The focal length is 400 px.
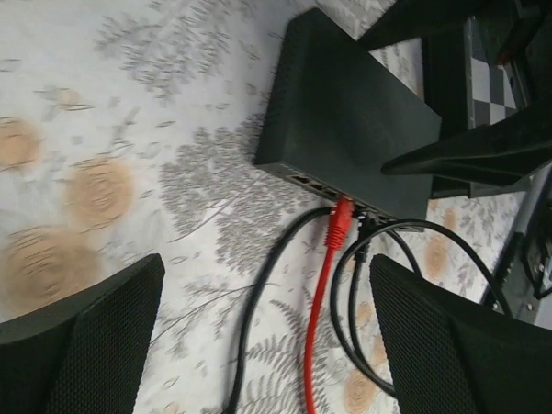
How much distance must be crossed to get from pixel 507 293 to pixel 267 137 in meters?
0.420

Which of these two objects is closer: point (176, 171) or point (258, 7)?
point (176, 171)

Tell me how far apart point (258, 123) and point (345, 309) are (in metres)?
0.149

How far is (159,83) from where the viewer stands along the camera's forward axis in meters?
0.197

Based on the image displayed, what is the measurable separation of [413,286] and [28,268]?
14.9cm

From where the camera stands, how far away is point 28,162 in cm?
16.0

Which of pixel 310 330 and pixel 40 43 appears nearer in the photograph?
pixel 40 43

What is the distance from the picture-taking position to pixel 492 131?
19.3 centimetres

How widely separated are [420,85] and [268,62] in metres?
0.181

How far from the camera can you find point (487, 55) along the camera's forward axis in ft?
0.817

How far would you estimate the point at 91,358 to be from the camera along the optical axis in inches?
3.42

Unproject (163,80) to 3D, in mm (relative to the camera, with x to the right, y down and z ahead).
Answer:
(-57, -64, 198)

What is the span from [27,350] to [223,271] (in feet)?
0.517

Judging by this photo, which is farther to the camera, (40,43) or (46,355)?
(40,43)

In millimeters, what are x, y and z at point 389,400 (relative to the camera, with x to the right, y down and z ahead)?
(95, 161, 326)

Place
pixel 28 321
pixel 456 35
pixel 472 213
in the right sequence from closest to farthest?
pixel 28 321
pixel 456 35
pixel 472 213

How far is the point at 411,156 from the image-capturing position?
0.234 meters

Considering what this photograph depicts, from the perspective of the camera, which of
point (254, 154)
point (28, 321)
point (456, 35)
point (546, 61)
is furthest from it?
point (456, 35)

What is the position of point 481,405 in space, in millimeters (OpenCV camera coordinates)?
(37, 36, 70)

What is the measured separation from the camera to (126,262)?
18.6 cm

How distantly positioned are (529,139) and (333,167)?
104 millimetres

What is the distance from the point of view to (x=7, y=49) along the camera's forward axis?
0.156 meters

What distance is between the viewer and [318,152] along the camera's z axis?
235mm
